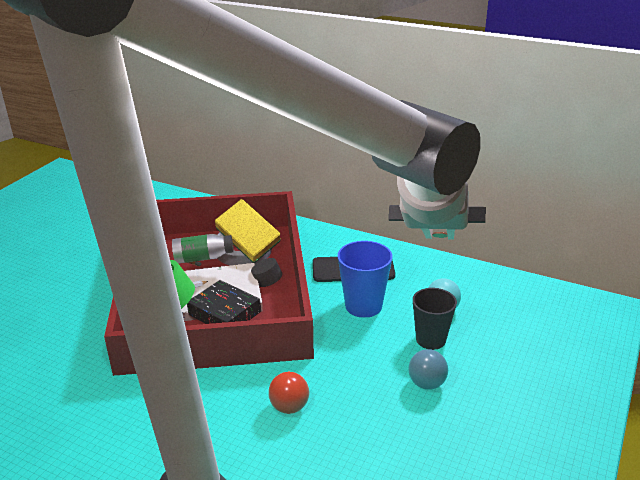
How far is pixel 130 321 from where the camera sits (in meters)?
0.531

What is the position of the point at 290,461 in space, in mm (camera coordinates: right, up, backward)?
(-38, -285, -918)

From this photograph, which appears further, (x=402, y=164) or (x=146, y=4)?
(x=402, y=164)

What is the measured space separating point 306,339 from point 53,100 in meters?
2.818

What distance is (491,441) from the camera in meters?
0.942

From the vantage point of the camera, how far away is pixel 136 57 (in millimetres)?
1750

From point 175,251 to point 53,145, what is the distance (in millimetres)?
2702

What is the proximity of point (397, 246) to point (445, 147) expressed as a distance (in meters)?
0.814

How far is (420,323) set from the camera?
42.28 inches

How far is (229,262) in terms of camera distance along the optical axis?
129.0 centimetres

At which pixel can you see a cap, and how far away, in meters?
(266, 272), 1.209 meters

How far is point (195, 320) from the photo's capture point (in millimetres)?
1161

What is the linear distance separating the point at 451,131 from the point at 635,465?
166.9cm

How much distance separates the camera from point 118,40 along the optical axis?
1.408 feet

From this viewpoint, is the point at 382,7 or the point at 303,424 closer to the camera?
the point at 303,424

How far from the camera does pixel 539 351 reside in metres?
1.091

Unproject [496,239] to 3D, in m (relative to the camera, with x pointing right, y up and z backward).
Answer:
(0.383, 0.001, -1.544)

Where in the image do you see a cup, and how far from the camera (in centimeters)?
(429,323), 106.2 centimeters

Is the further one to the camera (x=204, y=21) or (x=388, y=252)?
(x=388, y=252)
